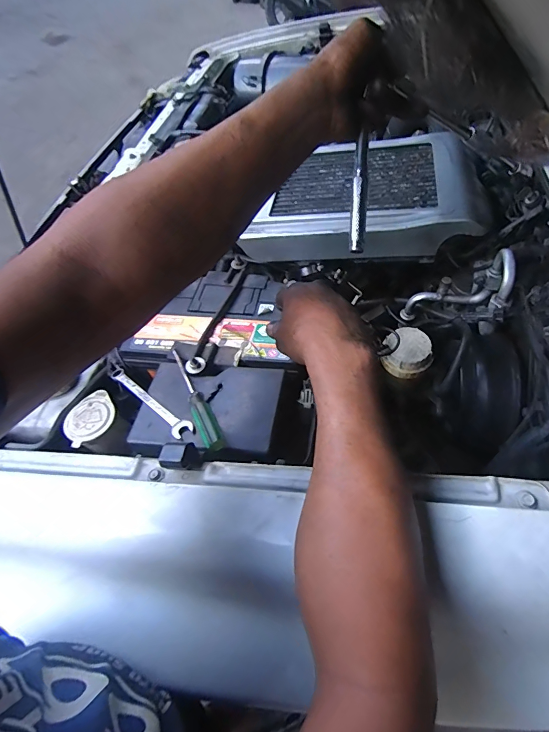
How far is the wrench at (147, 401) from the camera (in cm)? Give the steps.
Edges: (116, 366), (185, 433)
Physical size parallel to the image plane ≈ 12.1 cm
Apparent size = √((185 - 116)² + (433 - 366)²) = 96 px
Focal length ≈ 380 px
Depth = focal length × physical size / apparent size = 380 × 12.1 / 96 = 47.9 cm
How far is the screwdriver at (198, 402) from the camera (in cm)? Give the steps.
Edges: (176, 349), (216, 451)
Physical size parallel to the image plane ≈ 13.5 cm
Apparent size = √((216 - 176)² + (451 - 349)²) = 110 px
Depth = focal length × physical size / apparent size = 380 × 13.5 / 110 = 46.6 cm
